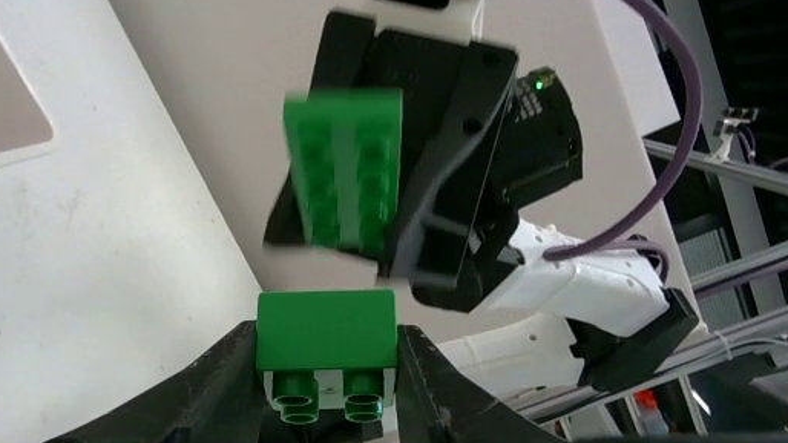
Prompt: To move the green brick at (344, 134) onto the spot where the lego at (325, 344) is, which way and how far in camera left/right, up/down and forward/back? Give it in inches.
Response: Left by 0.1 inches, down by 2.1 inches and back by 1.1 inches

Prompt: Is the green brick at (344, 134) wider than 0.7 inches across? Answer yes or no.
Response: Yes

